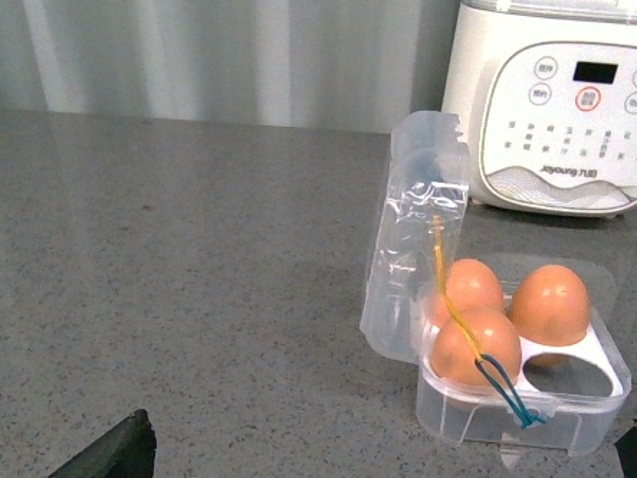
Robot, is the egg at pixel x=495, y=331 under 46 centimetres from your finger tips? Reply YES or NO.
YES
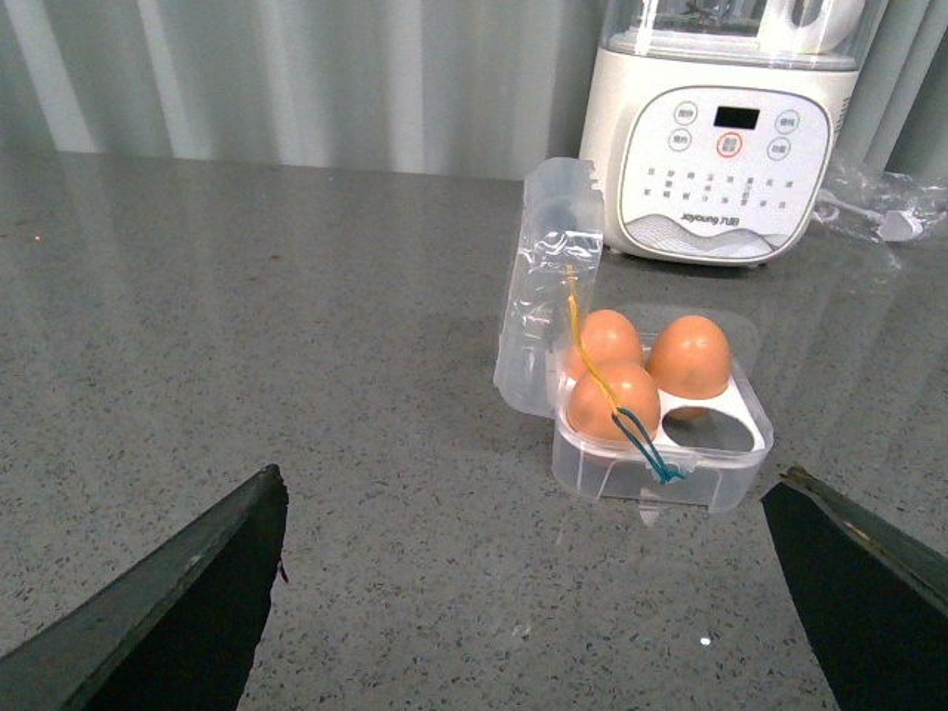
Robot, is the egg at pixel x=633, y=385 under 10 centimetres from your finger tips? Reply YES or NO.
NO
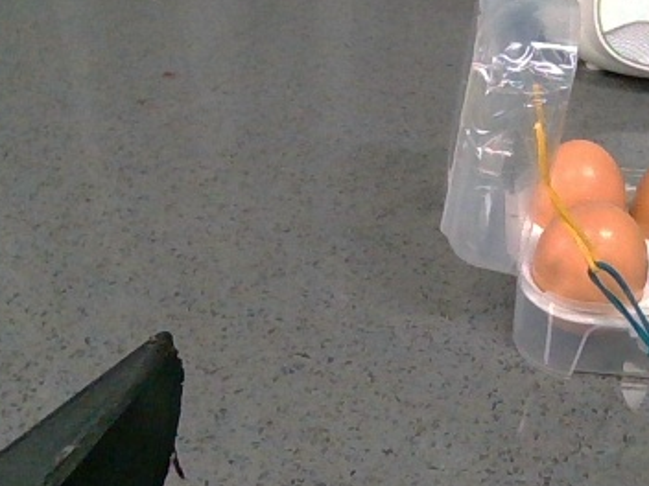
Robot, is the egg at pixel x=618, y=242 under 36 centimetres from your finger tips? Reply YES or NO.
YES
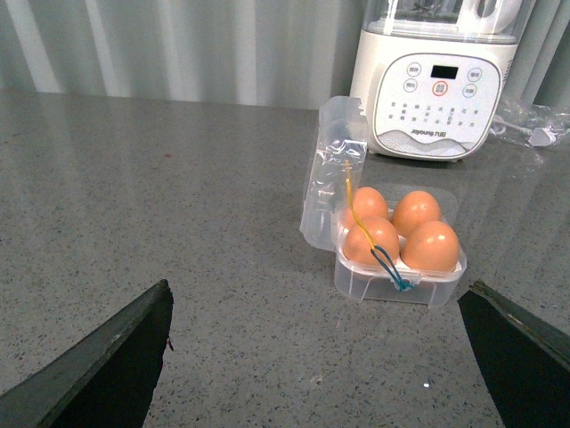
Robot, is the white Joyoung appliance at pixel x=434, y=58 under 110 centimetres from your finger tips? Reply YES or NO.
YES
